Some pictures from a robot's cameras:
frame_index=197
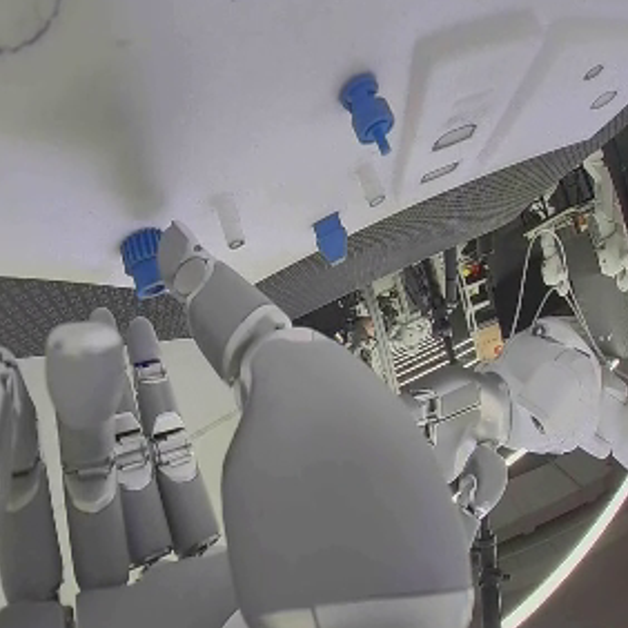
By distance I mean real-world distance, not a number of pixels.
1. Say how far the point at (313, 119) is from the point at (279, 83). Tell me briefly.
My estimate is 1 inch.
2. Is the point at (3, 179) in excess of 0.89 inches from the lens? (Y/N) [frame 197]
Y
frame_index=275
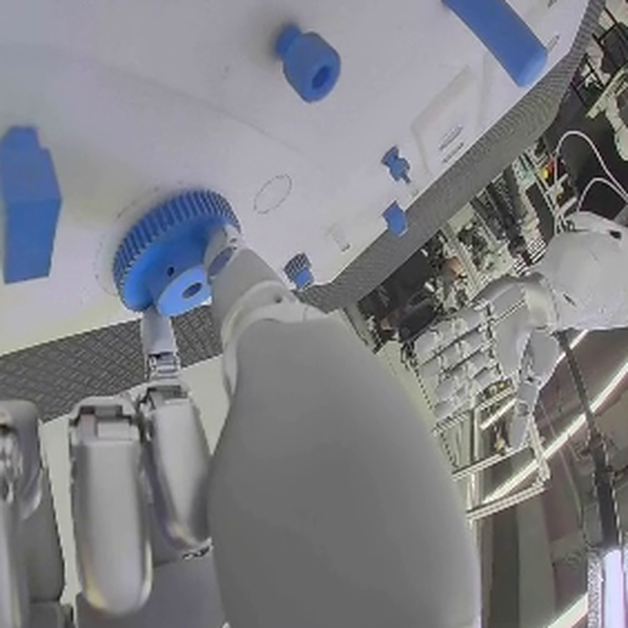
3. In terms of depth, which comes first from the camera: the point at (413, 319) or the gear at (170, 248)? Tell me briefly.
The gear at (170, 248) is closer to the camera.
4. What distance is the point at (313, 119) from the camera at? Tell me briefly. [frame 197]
4 inches, roughly.
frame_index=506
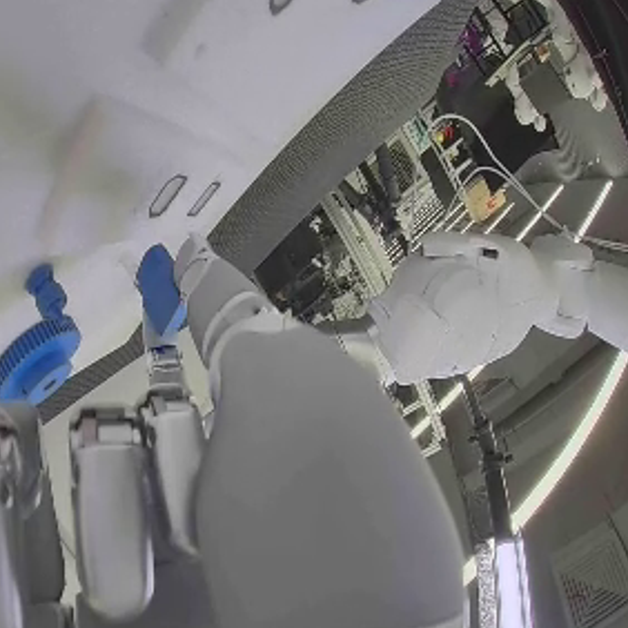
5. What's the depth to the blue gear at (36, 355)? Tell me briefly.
It's about 5 inches away.
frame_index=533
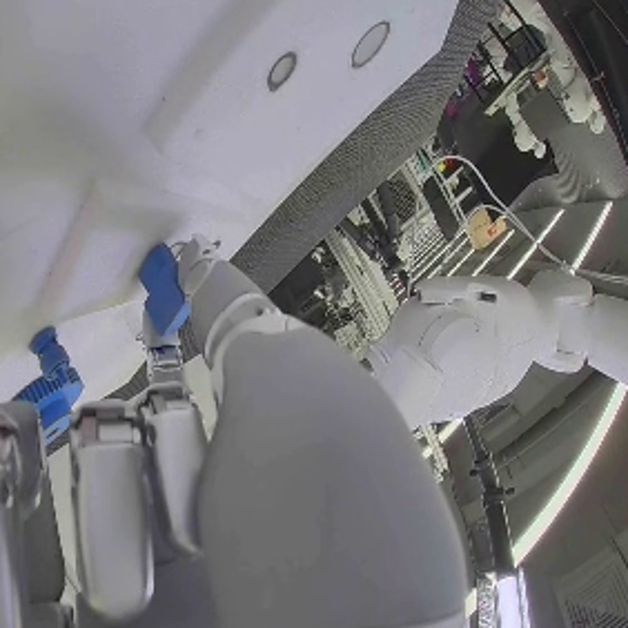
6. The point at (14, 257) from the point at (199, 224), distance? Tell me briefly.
Straight line: 4 inches.
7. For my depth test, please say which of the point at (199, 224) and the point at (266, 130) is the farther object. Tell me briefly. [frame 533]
That's the point at (199, 224).
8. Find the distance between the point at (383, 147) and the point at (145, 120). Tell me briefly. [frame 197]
roughly 3 inches
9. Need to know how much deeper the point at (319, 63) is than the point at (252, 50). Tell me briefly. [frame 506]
by 2 inches
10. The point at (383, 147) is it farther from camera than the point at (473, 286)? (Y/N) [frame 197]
N
